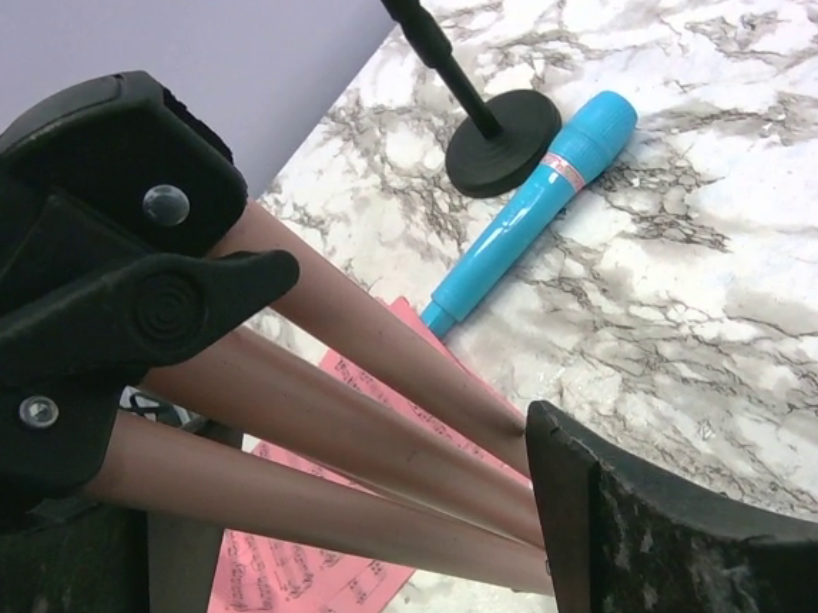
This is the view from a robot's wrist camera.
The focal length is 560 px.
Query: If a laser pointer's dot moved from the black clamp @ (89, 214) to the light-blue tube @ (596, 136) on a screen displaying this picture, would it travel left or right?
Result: Right.
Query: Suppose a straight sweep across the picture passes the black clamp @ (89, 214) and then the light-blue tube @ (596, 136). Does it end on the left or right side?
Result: Right.
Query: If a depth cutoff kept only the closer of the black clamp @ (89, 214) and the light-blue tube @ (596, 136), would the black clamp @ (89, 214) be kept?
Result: Yes.
